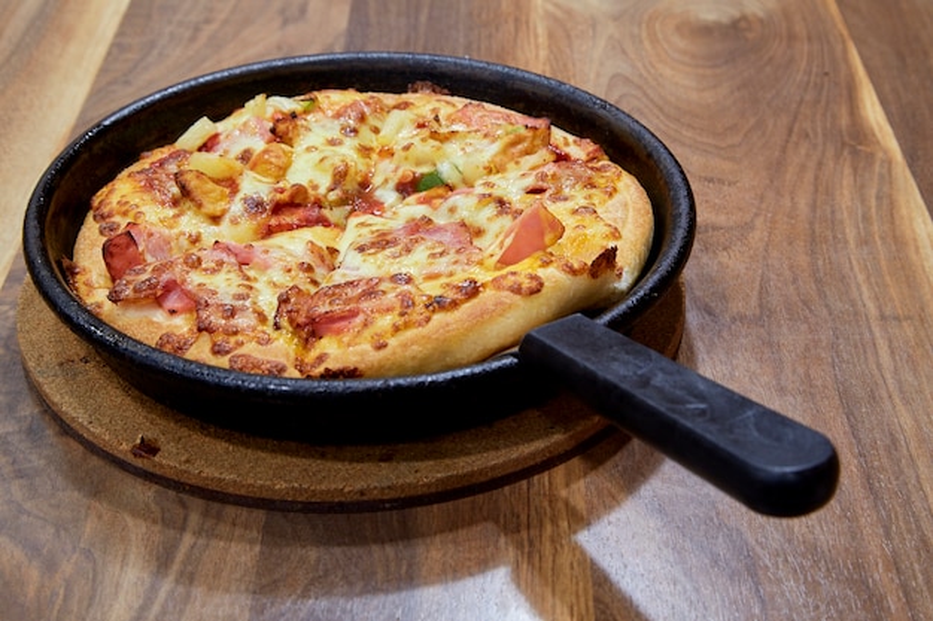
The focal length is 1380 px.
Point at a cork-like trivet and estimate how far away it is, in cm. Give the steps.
Location: (303, 463)
Endpoints: (52, 410), (611, 432)
Size in pixels = √((611 − 52)² + (432 − 410)²) = 559 px
Physical size ≈ 19.0 cm
Distance from the camera = focal length × physical size ÷ size in pixels = 1380 × 19.0 ÷ 559 = 46.9 cm
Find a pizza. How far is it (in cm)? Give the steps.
Location: (358, 233)
Endpoints: (67, 264), (649, 215)
Size in pixels = √((649 − 67)² + (264 − 215)²) = 584 px
Physical size ≈ 21.8 cm
Distance from the camera = focal length × physical size ÷ size in pixels = 1380 × 21.8 ÷ 584 = 51.5 cm
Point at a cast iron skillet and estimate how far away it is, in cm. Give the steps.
Location: (459, 392)
Endpoints: (42, 177), (829, 446)
Size in pixels = √((829 − 42)² + (446 − 177)²) = 832 px
Physical size ≈ 27.2 cm
Distance from the camera = focal length × physical size ÷ size in pixels = 1380 × 27.2 ÷ 832 = 45.1 cm
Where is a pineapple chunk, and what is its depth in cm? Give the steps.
Location: (215, 164)
Endpoints: (188, 158), (242, 170)
Size in pixels = √((242 − 188)² + (170 − 158)²) = 55 px
Physical size ≈ 2.2 cm
Distance from the camera = focal length × physical size ÷ size in pixels = 1380 × 2.2 ÷ 55 = 55.2 cm
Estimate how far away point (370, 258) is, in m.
0.50
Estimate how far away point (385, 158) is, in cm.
57.8
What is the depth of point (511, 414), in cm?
48.0
